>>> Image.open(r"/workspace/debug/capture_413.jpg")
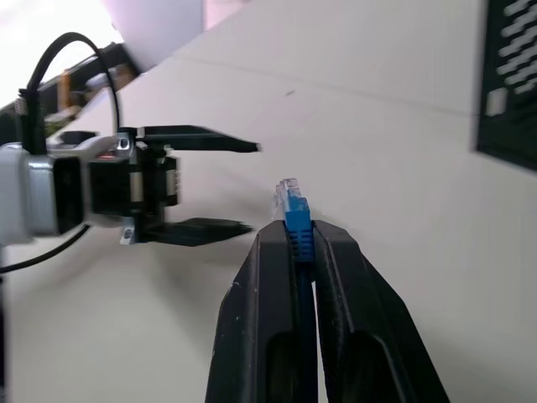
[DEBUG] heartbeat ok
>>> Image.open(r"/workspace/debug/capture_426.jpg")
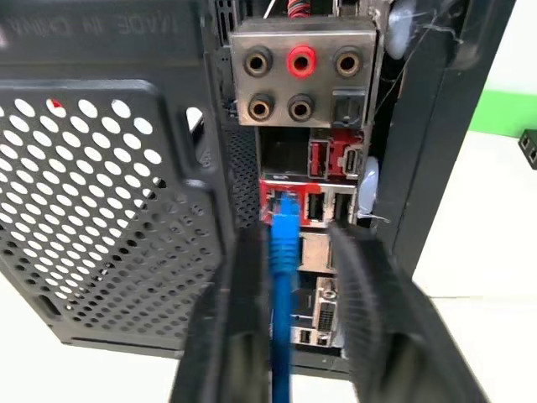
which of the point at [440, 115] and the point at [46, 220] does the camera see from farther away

point at [46, 220]

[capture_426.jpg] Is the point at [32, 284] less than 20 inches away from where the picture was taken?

yes

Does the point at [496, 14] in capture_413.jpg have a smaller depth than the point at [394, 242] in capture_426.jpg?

no

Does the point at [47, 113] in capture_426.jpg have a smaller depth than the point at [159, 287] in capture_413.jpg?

yes

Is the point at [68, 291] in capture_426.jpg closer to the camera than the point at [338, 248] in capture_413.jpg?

no

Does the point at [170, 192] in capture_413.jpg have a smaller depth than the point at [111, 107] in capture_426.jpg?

no

